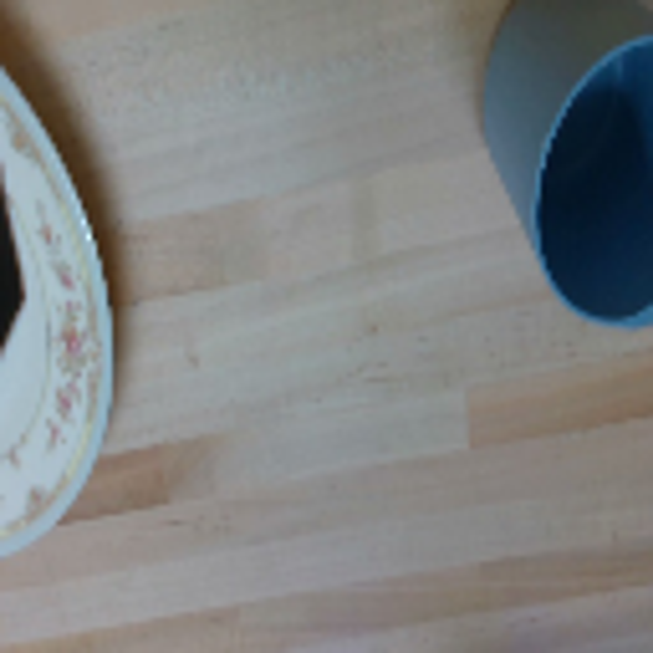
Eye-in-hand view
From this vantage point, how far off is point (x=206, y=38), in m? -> 0.319
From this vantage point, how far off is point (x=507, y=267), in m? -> 0.360
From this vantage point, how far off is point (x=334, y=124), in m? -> 0.334
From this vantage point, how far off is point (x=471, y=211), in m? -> 0.349
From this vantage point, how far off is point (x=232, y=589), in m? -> 0.440
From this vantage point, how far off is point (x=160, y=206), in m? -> 0.348
